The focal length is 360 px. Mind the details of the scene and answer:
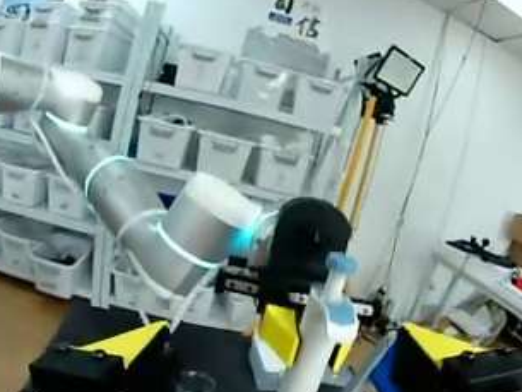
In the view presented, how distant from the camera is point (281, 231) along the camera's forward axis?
0.306m

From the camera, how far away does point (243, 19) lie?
2.252 meters

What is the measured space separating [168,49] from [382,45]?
152.1 cm

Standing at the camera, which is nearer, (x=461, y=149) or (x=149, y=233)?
(x=149, y=233)

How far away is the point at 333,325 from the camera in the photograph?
0.592ft

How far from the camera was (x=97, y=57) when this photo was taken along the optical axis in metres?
1.712

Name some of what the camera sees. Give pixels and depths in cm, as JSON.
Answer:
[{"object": "pipette", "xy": [305, 373], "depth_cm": 20.3}]

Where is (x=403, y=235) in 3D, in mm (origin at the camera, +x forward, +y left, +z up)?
(2711, -1127, -313)

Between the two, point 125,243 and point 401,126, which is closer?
point 125,243

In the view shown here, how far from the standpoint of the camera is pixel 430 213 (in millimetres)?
2713

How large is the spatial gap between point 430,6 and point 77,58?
2.569 m

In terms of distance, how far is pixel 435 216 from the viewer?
272.6 centimetres

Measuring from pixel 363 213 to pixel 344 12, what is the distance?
149.3 centimetres

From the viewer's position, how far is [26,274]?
1849mm

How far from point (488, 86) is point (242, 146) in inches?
90.89

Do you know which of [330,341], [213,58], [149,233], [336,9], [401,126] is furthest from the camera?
[401,126]

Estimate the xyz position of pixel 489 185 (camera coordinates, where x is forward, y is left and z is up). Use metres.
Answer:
(2.756, -2.036, 0.098)

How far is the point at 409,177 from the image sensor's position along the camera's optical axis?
2.616 metres
